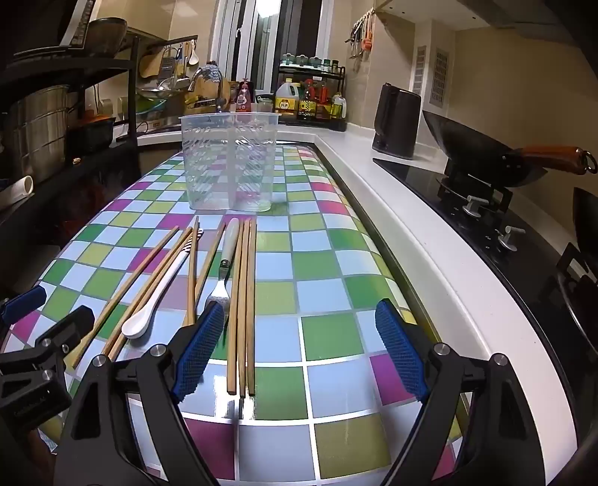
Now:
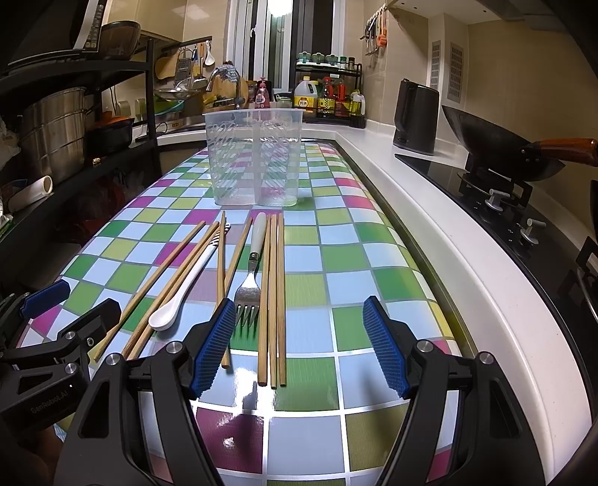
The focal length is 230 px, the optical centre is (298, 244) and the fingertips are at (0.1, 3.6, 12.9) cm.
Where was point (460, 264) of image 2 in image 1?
[432, 273]
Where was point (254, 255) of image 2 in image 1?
[225, 262]
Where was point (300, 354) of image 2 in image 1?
[269, 363]
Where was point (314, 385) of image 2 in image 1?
[282, 395]
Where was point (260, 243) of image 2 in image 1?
[232, 249]
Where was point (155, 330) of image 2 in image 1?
[128, 338]
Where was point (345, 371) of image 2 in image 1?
[313, 380]
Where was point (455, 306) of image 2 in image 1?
[428, 314]
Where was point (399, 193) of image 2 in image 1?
[374, 199]
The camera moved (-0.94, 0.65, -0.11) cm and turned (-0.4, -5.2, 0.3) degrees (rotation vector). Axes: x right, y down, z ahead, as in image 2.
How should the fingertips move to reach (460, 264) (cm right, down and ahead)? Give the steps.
Match in image 1: (432, 273)
Lens distortion: too large to triangulate
Estimated depth: about 17.8 cm
Right of the camera: about 15.3 cm
Down from the camera: about 1.9 cm
Offset = (right, down, depth) - fingertips = (15.3, 1.9, 17.8) - (0.1, 3.6, 12.9) = (15.2, -1.7, 4.9) cm
Is that point where the fingertips would close? no
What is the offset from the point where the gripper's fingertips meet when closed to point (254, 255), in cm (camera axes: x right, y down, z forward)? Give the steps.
Match in image 1: (225, 262)
Lens distortion: small
Without the rotation = (225, 262) rotated by (0.4, 5.2, -0.3) degrees = (248, 260)
Parallax in x = 248 - 254 = -6 px, too small to triangulate
Estimated depth: about 24.9 cm
Right of the camera = (x - centre x) * depth / focal length = (254 - 298) * 24.9 / 230 = -4.8 cm
Down from the camera = (y - centre y) * depth / focal length = (255 - 244) * 24.9 / 230 = 1.2 cm
Offset = (right, down, depth) - fingertips = (-4.8, 1.2, 24.9) - (0.1, 3.6, 12.9) = (-4.9, -2.4, 12.0) cm
Is that point where the fingertips would close? no
